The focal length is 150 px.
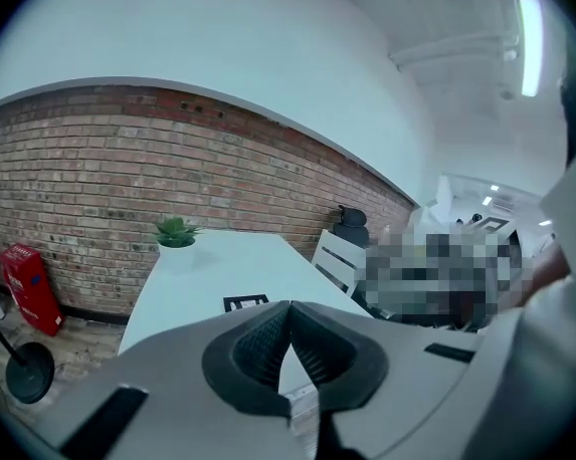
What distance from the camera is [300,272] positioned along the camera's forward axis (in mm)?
581

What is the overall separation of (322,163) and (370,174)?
634 millimetres

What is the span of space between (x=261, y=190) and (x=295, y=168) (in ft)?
0.876

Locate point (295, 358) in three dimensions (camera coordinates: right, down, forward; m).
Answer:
(0.013, 0.248, 0.245)

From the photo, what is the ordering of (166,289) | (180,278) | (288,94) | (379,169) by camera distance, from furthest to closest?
1. (379,169)
2. (288,94)
3. (180,278)
4. (166,289)

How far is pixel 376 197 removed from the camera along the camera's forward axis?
4.876ft

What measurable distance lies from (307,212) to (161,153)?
0.959 meters

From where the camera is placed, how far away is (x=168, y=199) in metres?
0.654

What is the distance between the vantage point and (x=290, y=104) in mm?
665

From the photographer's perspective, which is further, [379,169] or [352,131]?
[379,169]

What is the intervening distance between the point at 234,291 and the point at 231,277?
0.068 m

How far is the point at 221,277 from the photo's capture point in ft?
1.435

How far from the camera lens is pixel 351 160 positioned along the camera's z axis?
45.32 inches

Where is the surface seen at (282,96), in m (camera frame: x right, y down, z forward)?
(-0.026, -0.689, 0.633)

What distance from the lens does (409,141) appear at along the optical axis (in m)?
1.328

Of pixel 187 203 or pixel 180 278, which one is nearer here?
pixel 180 278

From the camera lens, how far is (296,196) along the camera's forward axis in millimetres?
1012

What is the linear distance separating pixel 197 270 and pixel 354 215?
1096 mm

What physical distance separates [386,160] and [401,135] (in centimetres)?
44.8

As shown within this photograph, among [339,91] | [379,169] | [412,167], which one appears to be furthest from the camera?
[412,167]

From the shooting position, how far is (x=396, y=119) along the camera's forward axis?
1114 mm

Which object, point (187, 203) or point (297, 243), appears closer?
point (187, 203)

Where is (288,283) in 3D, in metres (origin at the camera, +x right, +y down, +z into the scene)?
(0.000, 0.179, 0.491)
